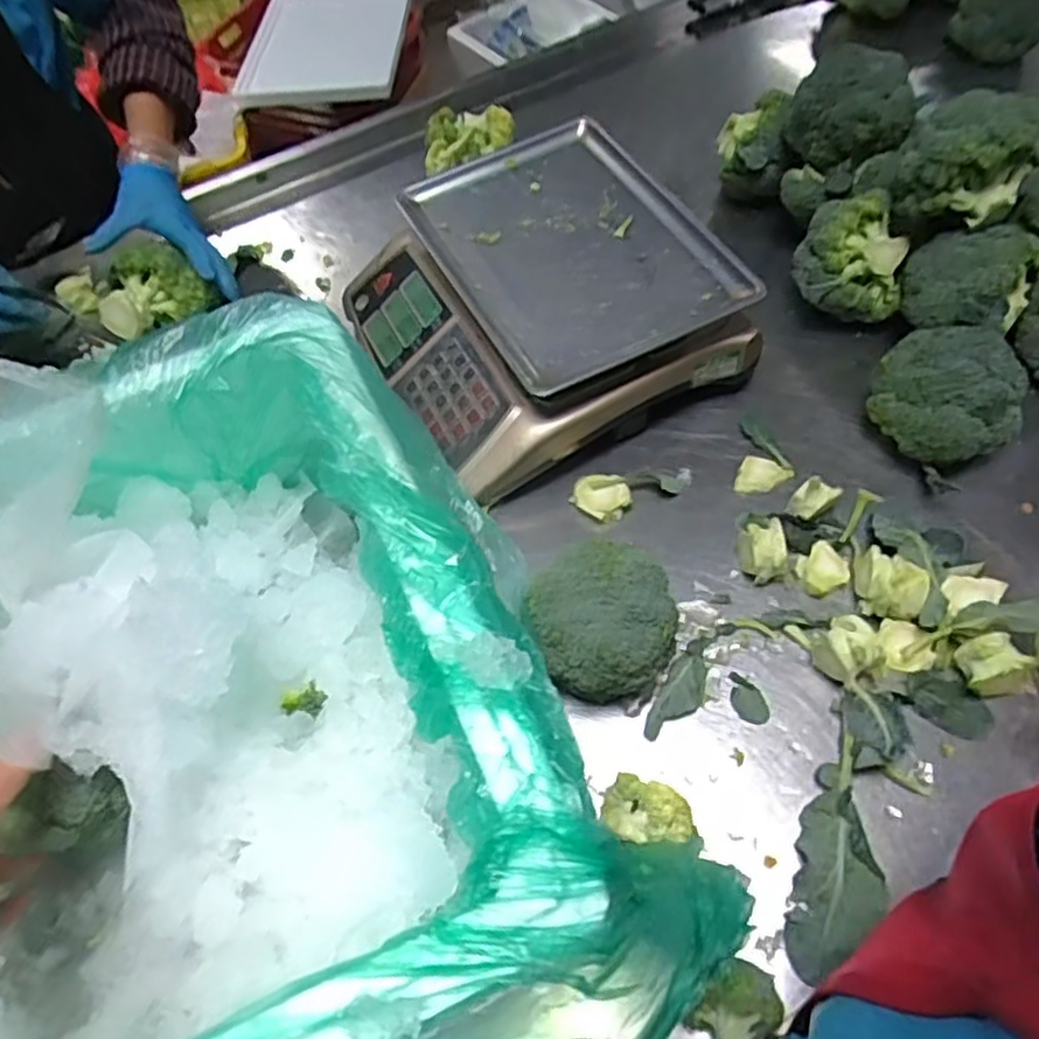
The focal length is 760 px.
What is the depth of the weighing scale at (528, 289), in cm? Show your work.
Opposite edges: (386, 380), (705, 225)
Physical span ≈ 37.2 cm
Span in the image = sqrt((705 - 386)^2 + (380 - 225)^2) = 355 px
Depth = focal length * physical span / span in the image = 760 * 37.2 / 355 = 79.6 cm
